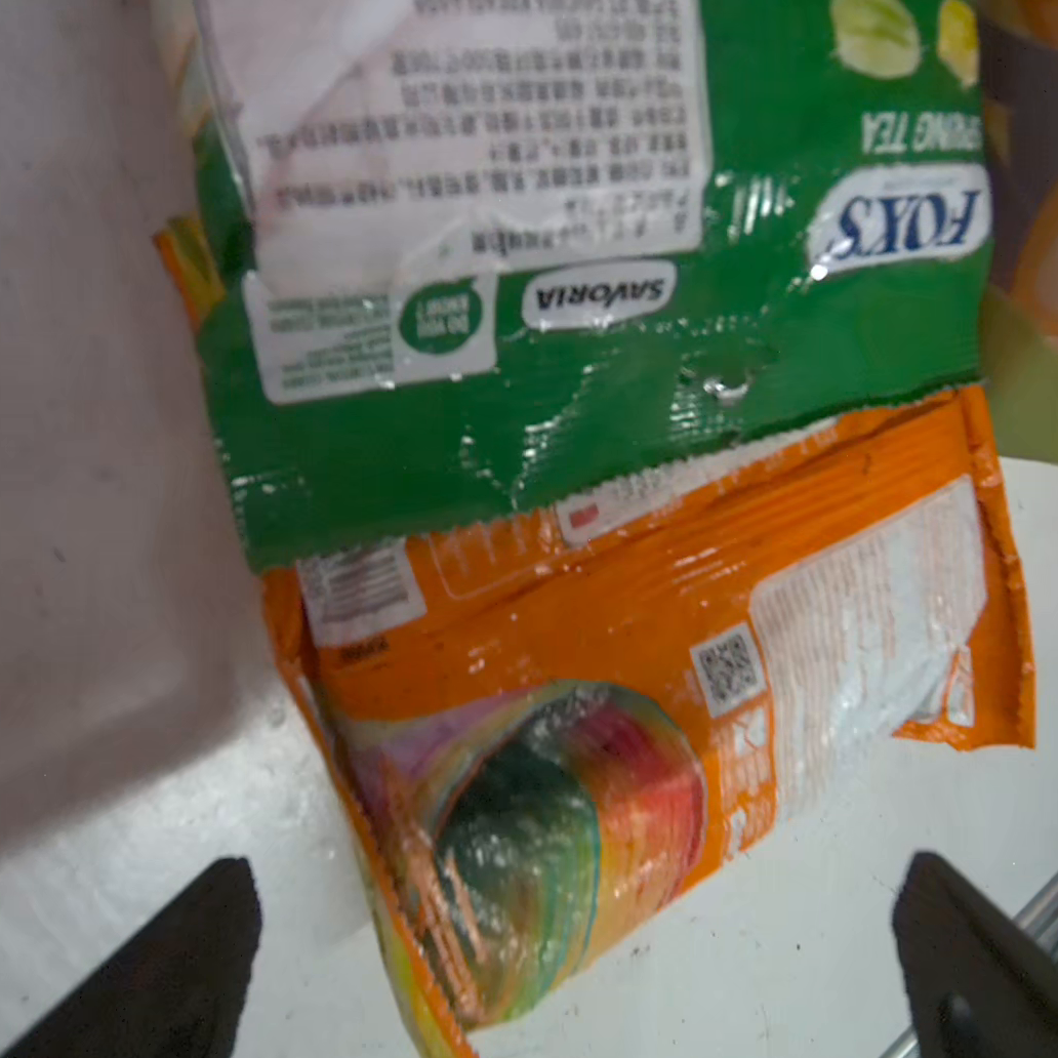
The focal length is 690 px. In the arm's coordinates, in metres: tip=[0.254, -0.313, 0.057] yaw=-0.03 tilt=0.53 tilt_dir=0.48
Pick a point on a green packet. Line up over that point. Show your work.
Green packet: pixel (596, 182)
Going straight down, the gripper lands at: (521, 851)
Error right in the picture: about 0.008 m
Error up in the picture: about 0.088 m
Picture right, in the arm's axes = (cos(yaw), sin(yaw)) = (cos(-0.03), sin(-0.03)) = (1.000, -0.030)
Picture up, in the arm's axes = (-sin(yaw), cos(yaw)) = (0.030, 1.000)
Move = error right * picture right + error up * picture up = 0.008 * (1.000, -0.030) + 0.088 * (0.030, 1.000) = (0.011, 0.088) m
Goal = tip + move = (0.254, -0.313) + (0.011, 0.088) = (0.265, -0.225) m
Length of the move = sqrt(0.011^2 + 0.088^2) = 0.089 m
Lined up before moving (within 0.02 m)? 0.089 >= 0.02, so no
